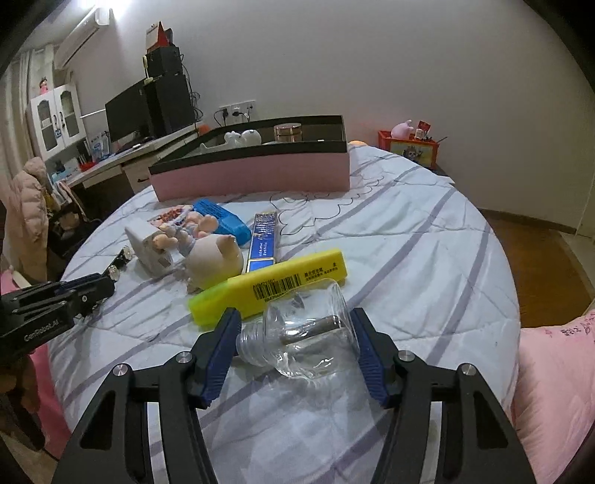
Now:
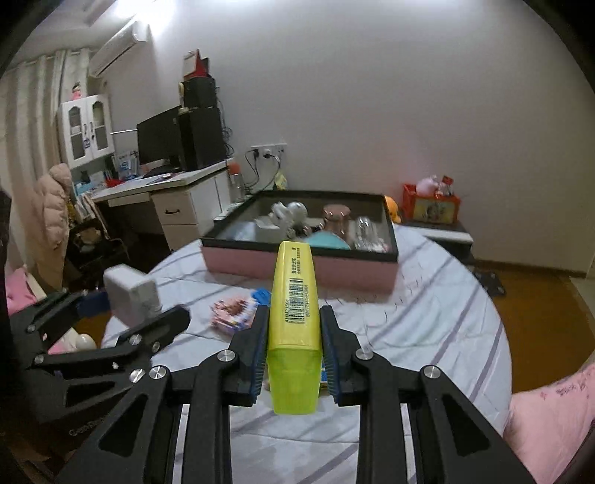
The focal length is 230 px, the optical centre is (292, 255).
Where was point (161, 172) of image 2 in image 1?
[132, 145]
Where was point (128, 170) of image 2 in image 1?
[101, 151]
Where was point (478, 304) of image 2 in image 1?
[456, 202]
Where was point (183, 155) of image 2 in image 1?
[151, 123]
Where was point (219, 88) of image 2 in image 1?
[184, 55]
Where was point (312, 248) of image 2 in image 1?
[254, 148]
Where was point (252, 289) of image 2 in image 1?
[195, 202]
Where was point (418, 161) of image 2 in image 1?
[391, 107]
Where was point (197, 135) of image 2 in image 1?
[163, 102]
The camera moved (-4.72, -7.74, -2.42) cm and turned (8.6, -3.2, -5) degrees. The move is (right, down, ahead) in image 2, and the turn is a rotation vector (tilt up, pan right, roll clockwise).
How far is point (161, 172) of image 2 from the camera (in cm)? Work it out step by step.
Same point in image 1: (132, 145)
Lens distortion: too large to triangulate
Estimated depth ~ 133.5 cm
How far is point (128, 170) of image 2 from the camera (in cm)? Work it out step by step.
Same point in image 1: (101, 151)
Lens distortion: too large to triangulate
Estimated depth ~ 161.5 cm
